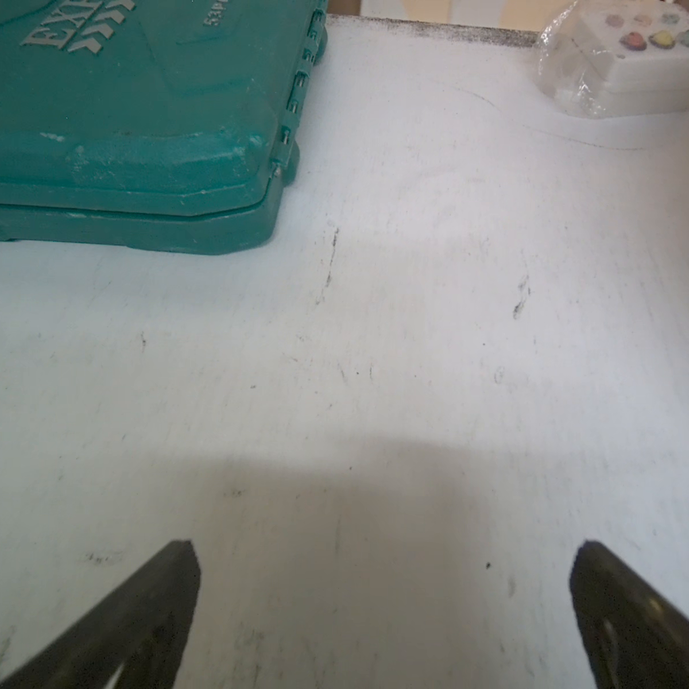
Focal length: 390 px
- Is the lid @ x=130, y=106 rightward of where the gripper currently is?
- no
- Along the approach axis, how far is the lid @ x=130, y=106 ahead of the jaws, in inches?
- ~4.6 inches
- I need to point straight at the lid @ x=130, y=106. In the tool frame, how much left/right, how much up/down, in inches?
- left: 4.1 inches, up: 3.8 inches
